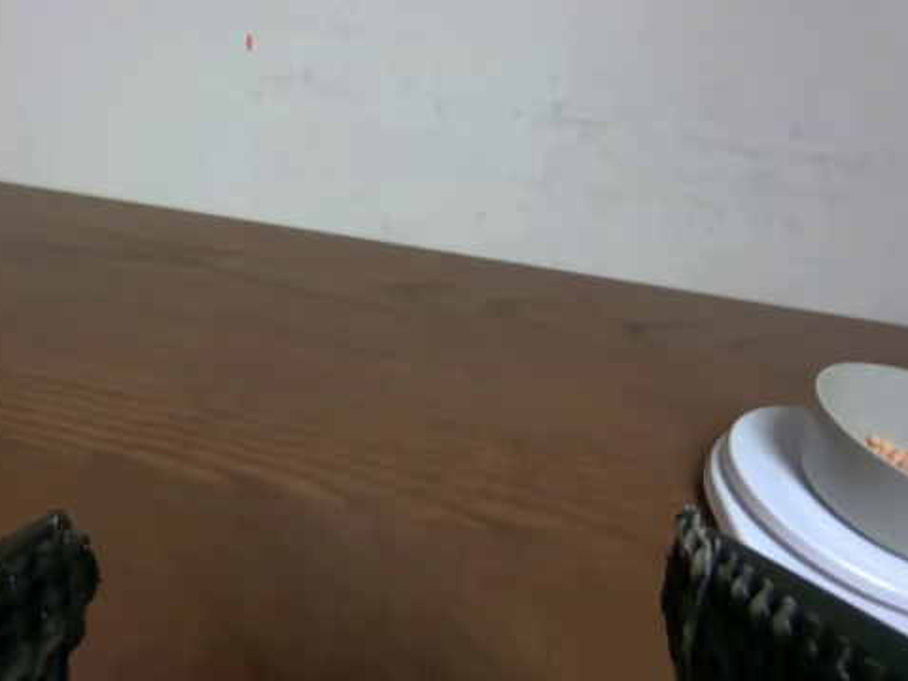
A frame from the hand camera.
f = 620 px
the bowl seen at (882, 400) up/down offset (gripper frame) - down by 10.5 cm
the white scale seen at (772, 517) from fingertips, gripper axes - right by 18.7 cm, down by 13.3 cm and forward by 15.6 cm
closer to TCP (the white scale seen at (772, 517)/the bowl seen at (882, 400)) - the white scale
